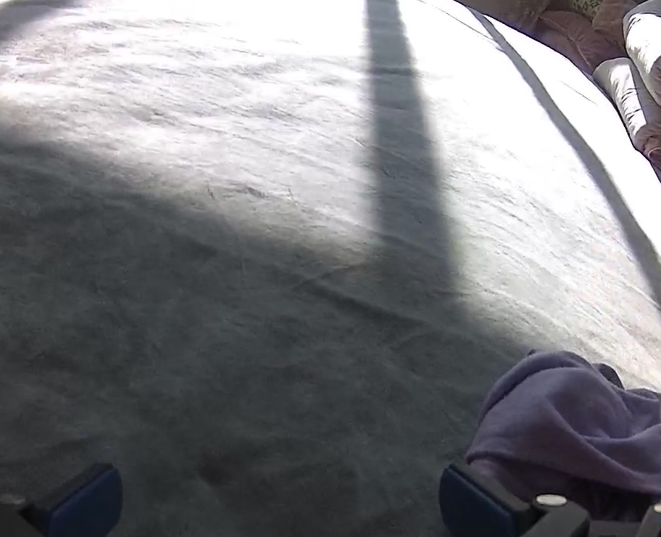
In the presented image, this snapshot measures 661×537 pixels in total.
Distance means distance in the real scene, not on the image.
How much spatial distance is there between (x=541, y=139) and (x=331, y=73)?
0.965ft

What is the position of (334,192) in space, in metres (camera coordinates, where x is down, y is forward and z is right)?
(-0.047, 0.333, 0.003)

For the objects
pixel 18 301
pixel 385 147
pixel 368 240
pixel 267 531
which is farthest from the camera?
pixel 385 147

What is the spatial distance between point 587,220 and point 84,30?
0.489 m

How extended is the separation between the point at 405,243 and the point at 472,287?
0.047 metres

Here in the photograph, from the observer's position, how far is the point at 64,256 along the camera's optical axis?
21.3cm

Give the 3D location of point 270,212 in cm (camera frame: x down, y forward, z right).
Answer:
(-3.0, 29.1, -3.2)

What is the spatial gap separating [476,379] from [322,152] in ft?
0.617

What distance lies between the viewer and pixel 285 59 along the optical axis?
48.0 cm

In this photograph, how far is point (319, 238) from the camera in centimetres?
29.1

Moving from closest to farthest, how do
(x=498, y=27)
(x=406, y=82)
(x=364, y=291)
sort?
1. (x=364, y=291)
2. (x=406, y=82)
3. (x=498, y=27)

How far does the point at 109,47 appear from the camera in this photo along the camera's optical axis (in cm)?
38.4

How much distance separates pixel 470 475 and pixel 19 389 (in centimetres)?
14.9

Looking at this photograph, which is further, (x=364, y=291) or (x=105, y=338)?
(x=364, y=291)

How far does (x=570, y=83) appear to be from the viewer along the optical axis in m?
1.090

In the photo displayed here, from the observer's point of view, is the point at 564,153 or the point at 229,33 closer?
the point at 229,33

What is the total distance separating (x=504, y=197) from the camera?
437 mm

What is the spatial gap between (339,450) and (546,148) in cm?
52.9

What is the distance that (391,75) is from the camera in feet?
1.848

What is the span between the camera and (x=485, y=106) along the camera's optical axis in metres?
0.622

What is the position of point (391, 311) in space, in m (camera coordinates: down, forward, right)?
(0.021, 0.270, 0.031)

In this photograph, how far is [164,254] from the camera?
239mm

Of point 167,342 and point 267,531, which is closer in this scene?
point 267,531
